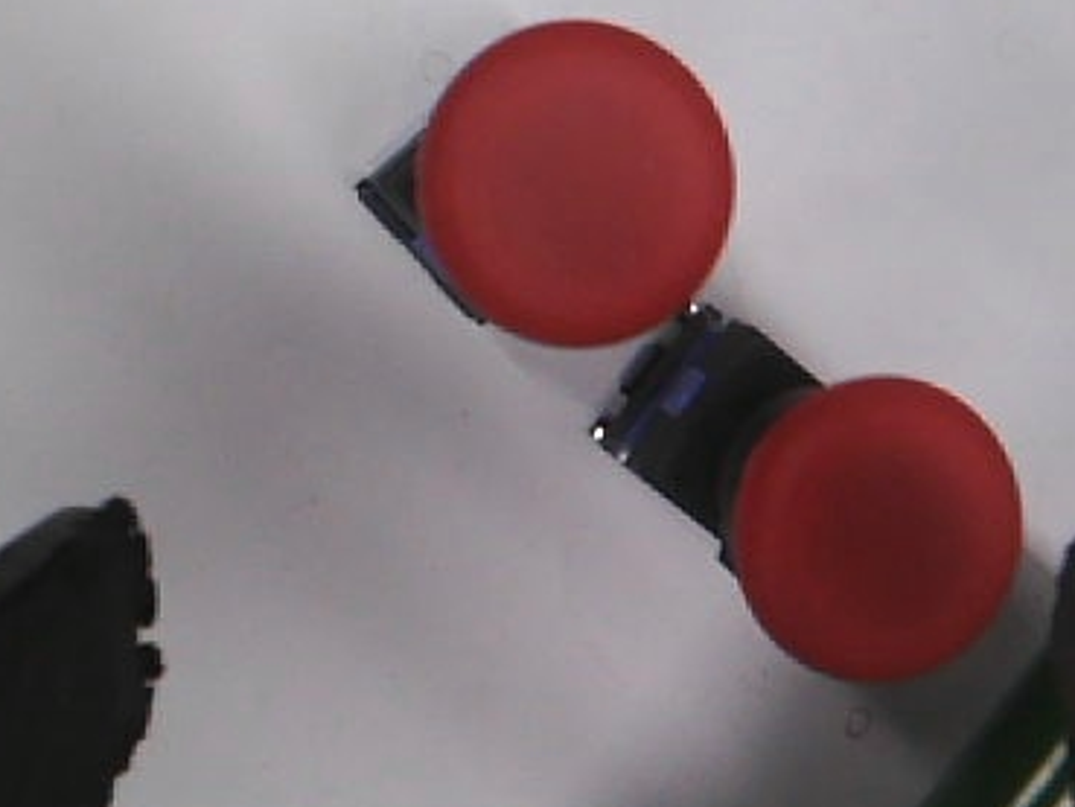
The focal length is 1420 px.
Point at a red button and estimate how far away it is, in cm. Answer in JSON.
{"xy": [575, 164], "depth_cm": 17.0}
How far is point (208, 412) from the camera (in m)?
0.234
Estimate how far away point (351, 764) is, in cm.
24.2
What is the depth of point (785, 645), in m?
0.182
